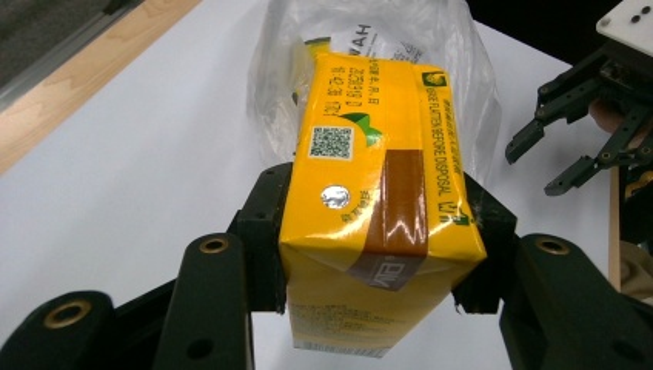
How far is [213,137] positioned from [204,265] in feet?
0.826

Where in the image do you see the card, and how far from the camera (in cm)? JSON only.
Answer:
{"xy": [378, 262], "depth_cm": 7.3}

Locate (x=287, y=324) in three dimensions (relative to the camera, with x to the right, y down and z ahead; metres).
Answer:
(-0.029, 0.103, 0.246)

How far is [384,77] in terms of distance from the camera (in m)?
0.096

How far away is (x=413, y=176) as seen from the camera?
0.258 ft

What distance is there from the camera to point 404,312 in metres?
0.096

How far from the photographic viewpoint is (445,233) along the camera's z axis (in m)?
0.072

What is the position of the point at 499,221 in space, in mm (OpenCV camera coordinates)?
(39, 8, 75)

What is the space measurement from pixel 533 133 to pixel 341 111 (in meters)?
0.268

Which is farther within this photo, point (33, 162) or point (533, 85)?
point (533, 85)

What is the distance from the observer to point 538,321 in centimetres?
6.7

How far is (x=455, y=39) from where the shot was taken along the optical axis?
345mm

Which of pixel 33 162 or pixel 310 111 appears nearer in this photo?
pixel 310 111

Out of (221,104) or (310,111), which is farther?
(221,104)

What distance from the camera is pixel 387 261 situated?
0.072 m

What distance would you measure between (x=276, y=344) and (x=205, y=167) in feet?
0.505

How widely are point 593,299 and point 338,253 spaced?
46mm

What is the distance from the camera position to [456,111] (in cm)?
31.7
